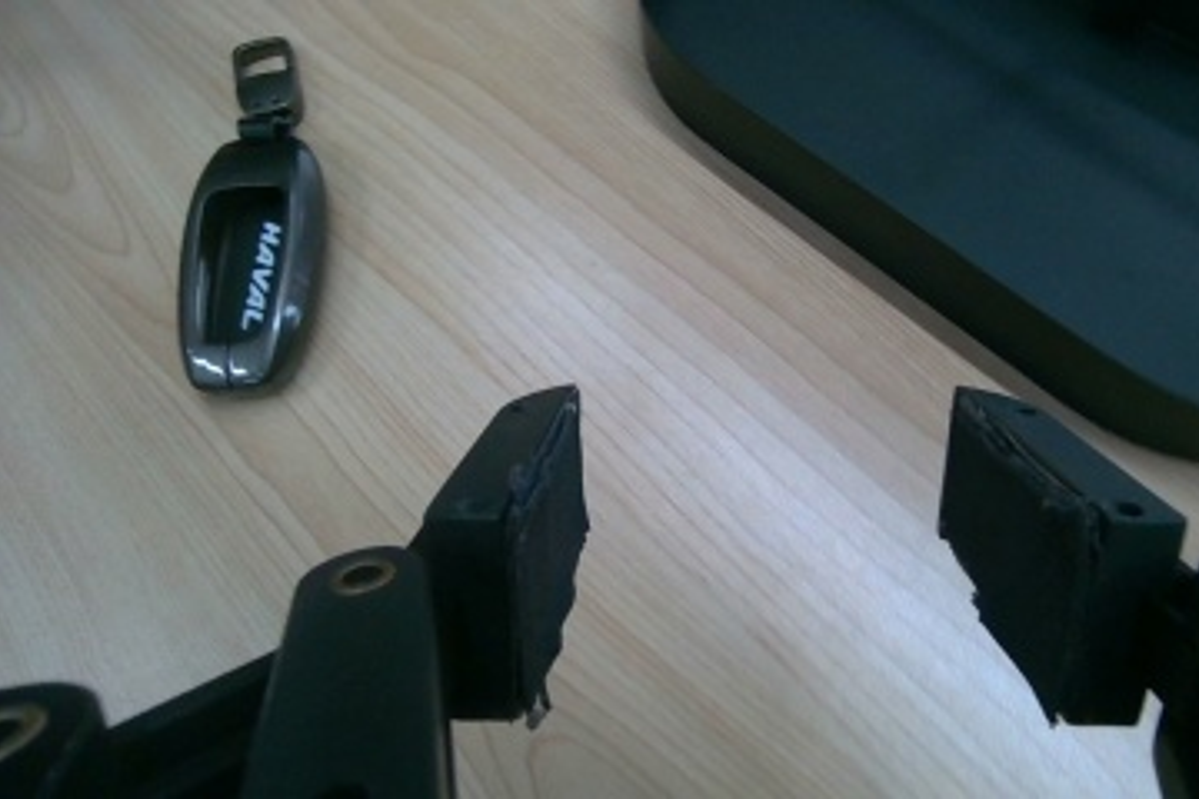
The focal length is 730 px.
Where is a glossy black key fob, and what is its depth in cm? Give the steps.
Pixel: (254, 234)
Edge pixels: (192, 207), (323, 229)
Span in the image = sqrt((323 - 192)^2 + (229 - 207)^2) = 133 px
Physical span: about 4.0 cm
Distance from the camera = focal length * physical span / span in the image = 730 * 4.0 / 133 = 22.0 cm
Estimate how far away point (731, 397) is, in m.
0.22
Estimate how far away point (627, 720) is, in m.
0.18
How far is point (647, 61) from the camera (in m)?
0.27
